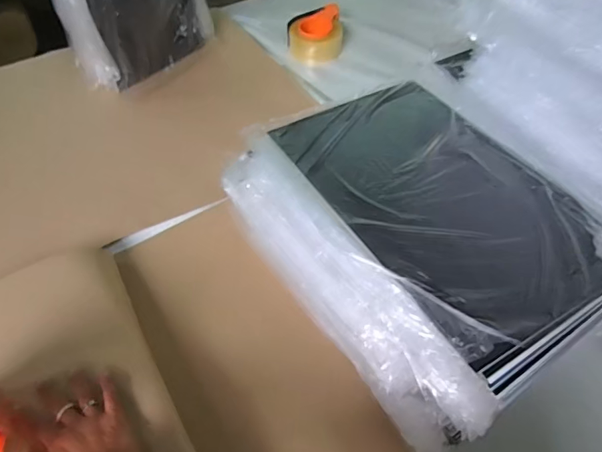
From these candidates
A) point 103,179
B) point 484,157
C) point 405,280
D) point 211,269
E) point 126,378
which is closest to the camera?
point 405,280

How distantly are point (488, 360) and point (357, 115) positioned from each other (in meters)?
0.36

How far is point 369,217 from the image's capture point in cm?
50.3

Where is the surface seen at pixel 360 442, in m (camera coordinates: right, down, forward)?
(0.069, 0.256, 0.530)

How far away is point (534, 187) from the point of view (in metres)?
0.53

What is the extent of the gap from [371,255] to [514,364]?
16.0cm

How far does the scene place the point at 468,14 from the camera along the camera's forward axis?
61.2 centimetres

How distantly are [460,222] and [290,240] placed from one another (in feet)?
0.63

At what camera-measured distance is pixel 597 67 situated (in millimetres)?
479

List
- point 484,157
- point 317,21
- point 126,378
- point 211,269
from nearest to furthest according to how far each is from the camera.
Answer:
point 126,378
point 484,157
point 211,269
point 317,21

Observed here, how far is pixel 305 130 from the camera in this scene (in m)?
0.60

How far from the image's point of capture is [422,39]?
1.31 m

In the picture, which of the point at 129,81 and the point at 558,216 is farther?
the point at 129,81

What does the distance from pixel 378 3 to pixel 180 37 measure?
722mm

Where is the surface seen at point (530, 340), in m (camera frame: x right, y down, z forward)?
(0.206, 0.103, 0.412)

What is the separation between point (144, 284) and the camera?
2.112ft

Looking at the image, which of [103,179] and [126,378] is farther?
[103,179]

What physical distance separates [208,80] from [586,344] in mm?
834

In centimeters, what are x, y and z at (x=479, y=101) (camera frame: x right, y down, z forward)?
(24.7, -17.3, 63.5)

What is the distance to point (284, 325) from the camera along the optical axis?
647 mm

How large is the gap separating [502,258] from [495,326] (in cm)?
9.0

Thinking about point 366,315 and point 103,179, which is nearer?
point 366,315

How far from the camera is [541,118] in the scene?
22.39 inches
